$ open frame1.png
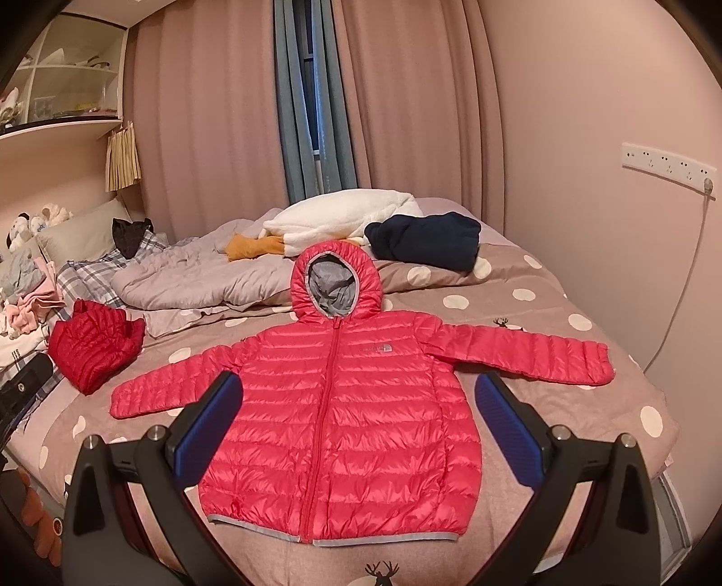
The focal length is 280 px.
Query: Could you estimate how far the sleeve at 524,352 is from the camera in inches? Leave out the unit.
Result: 17.0
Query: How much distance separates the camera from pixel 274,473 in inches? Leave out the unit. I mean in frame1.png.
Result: 11.5
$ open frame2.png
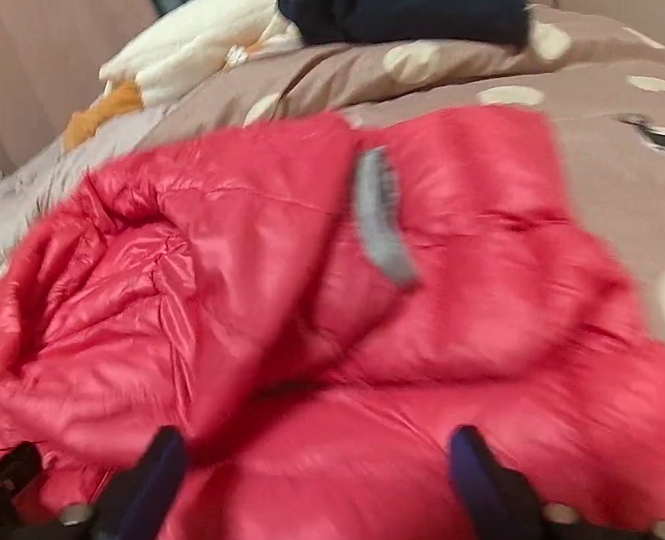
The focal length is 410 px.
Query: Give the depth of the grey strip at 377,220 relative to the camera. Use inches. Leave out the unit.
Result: 5.8
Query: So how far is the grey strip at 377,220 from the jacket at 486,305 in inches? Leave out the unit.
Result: 2.0
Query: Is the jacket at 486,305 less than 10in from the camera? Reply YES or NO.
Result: YES
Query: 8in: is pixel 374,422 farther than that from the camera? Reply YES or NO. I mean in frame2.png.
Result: NO
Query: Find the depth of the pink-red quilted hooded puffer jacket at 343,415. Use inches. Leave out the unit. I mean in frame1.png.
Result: 14.7
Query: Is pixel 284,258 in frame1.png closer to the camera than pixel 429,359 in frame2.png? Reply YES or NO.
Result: NO
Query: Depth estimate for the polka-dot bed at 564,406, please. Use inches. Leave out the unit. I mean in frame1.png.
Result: 13.2
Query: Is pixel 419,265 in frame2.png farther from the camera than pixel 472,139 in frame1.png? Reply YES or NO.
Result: NO
